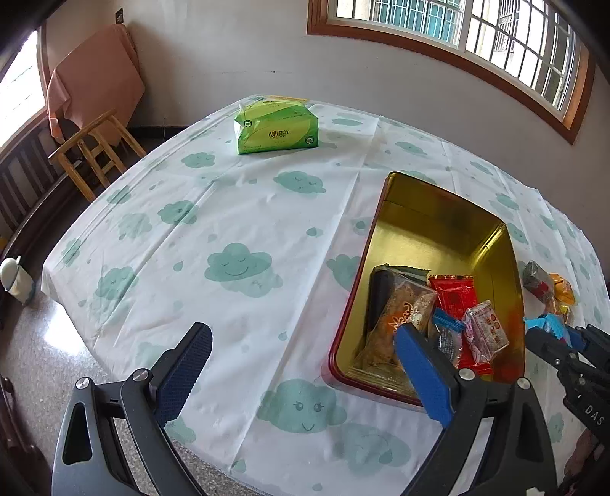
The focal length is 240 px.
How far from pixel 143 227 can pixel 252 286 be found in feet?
0.59

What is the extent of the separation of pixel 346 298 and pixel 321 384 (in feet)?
0.27

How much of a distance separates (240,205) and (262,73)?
1275 millimetres

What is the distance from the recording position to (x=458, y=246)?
0.841 ft

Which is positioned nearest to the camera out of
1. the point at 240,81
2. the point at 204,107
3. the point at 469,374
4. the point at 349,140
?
the point at 469,374

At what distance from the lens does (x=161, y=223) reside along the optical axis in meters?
0.26

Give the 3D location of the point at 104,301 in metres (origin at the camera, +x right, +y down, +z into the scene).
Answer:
(-0.223, 0.047, 0.190)

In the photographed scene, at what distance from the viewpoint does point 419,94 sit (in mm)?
834

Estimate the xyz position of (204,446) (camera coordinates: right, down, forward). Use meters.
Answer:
(-0.078, 0.146, 0.127)

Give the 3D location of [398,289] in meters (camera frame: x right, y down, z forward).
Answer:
(0.077, 0.024, 0.178)

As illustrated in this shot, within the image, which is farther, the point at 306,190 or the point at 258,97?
the point at 258,97

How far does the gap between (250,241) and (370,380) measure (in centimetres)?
17.7

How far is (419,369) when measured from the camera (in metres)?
0.08

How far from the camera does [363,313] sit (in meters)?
0.20

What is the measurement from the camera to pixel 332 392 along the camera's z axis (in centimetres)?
16.3

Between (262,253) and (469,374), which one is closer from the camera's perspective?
(469,374)

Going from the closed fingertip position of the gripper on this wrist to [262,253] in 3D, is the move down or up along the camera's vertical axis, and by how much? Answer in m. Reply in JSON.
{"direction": "up", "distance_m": 0.041}

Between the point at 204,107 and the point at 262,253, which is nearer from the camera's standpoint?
the point at 262,253

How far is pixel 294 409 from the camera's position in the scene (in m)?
0.15

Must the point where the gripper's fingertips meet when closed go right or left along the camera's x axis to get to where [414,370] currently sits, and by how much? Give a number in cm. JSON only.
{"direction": "right", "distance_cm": 4.7}

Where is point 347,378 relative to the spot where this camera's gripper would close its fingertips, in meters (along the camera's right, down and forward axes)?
(0.026, 0.037, -0.004)

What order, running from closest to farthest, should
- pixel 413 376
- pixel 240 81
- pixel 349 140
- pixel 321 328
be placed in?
pixel 413 376, pixel 321 328, pixel 349 140, pixel 240 81

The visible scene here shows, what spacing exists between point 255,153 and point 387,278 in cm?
28.2

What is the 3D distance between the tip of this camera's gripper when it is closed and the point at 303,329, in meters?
0.07

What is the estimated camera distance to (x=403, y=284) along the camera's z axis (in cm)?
18.1

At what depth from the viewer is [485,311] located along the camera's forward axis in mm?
163
